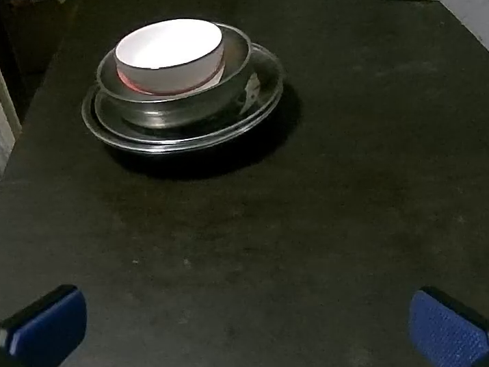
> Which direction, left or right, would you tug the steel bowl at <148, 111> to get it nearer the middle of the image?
right
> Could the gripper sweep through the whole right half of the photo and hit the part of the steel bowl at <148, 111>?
no
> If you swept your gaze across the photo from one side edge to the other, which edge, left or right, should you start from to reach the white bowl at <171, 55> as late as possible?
right
